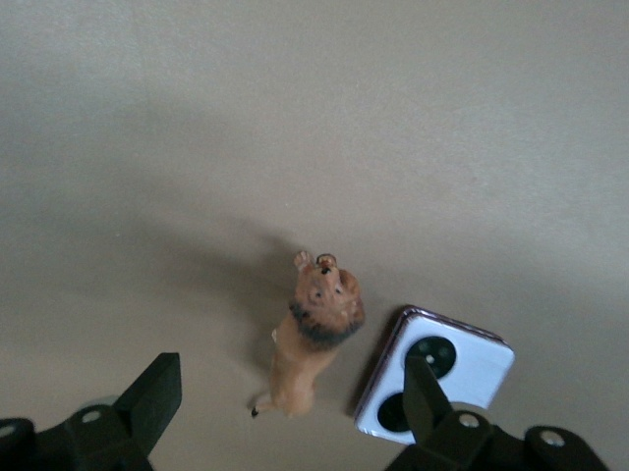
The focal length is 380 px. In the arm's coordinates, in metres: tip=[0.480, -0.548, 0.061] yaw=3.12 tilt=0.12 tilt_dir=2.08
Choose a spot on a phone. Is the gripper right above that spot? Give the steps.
Phone: at (470, 360)
Where the gripper would land: (293, 370)
Error right in the picture ≈ 0.099 m
Error up in the picture ≈ -0.018 m (measured parallel to the ground, though from here the point appears above the landing spot)
Picture right, in the arm's axes = (cos(yaw), sin(yaw)) = (cos(3.12), sin(3.12)) = (-1.000, 0.022)
Picture up, in the arm's axes = (-sin(yaw), cos(yaw)) = (-0.022, -1.000)
Move = error right × picture right + error up × picture up = 0.099 × (-1.000, 0.022) + (-0.018) × (-0.022, -1.000) = (-0.099, 0.020) m
New position = tip + move = (0.480, -0.548) + (-0.099, 0.020) = (0.381, -0.528) m
Length of the move = √((-0.099)² + 0.020²) = 0.101 m
Lined up (within 0.02 m)? 0.101 ≥ 0.02, so no
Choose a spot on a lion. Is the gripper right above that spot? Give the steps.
Lion: at (326, 313)
Where the gripper would land: (293, 370)
Error right in the picture ≈ 0.014 m
Error up in the picture ≈ 0.035 m
Picture right, in the arm's axes = (cos(yaw), sin(yaw)) = (cos(3.12), sin(3.12)) = (-1.000, 0.022)
Picture up, in the arm's axes = (-sin(yaw), cos(yaw)) = (-0.022, -1.000)
Move = error right × picture right + error up × picture up = 0.014 × (-1.000, 0.022) + 0.035 × (-0.022, -1.000) = (-0.015, -0.035) m
New position = tip + move = (0.480, -0.548) + (-0.015, -0.035) = (0.465, -0.583) m
Length of the move = √((-0.015)² + (-0.035)²) = 0.038 m
Lined up (within 0.02 m)? 0.038 ≥ 0.02, so no
